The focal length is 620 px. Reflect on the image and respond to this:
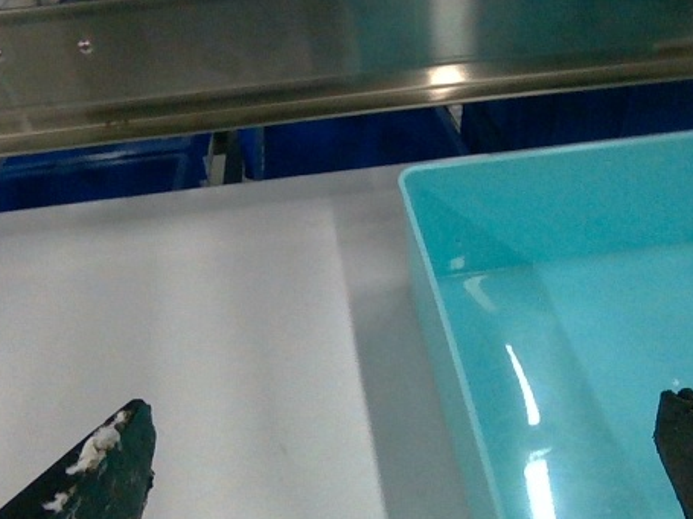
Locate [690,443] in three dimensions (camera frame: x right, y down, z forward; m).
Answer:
(0.053, 0.029, 0.094)

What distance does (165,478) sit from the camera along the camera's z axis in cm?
35.6

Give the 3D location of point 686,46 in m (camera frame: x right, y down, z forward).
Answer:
(0.255, -0.160, 0.463)

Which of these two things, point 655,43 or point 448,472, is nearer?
point 448,472

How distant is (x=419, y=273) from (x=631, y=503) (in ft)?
0.561

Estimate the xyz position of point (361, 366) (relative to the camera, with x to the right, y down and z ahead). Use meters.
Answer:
(0.010, 0.070, 0.402)

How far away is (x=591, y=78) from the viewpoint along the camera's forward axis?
472mm

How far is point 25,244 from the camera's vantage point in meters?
0.509

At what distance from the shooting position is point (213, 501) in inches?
13.57

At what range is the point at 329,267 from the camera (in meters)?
0.466

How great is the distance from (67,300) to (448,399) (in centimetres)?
29.5

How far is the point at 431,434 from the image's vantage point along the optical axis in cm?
36.5

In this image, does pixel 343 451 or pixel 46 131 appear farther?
pixel 46 131

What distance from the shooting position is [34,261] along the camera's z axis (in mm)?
495

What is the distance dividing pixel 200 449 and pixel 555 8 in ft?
1.240

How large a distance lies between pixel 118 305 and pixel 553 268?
1.045 feet

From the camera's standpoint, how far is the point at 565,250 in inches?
17.45

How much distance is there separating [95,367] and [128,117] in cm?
18.2

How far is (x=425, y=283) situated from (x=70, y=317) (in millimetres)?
269

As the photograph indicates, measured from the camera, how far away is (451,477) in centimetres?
34.5

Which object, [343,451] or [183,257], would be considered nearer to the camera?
[343,451]
